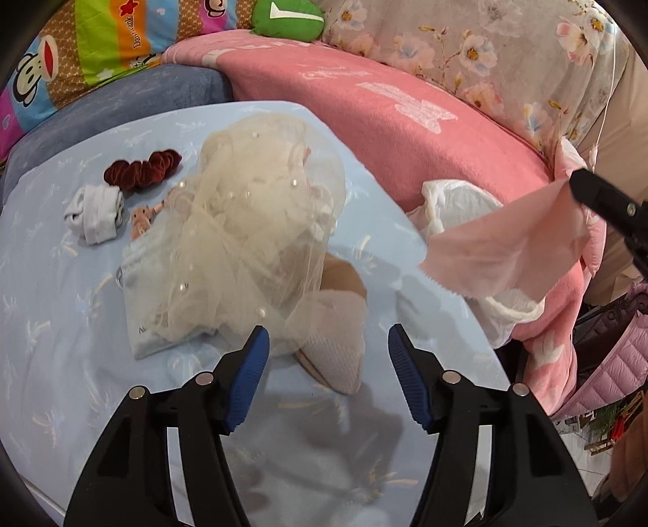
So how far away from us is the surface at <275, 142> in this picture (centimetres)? Maybe 16.0 centimetres.
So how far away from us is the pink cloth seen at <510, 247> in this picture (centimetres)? Maybe 11.4 centimetres.
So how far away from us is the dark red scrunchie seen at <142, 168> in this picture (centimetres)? Maybe 18.1 centimetres.
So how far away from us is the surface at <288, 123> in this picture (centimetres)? Maybe 16.6 centimetres.
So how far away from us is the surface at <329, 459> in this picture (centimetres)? Maybe 12.8 centimetres.
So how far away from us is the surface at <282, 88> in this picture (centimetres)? Maybe 44.7 centimetres.
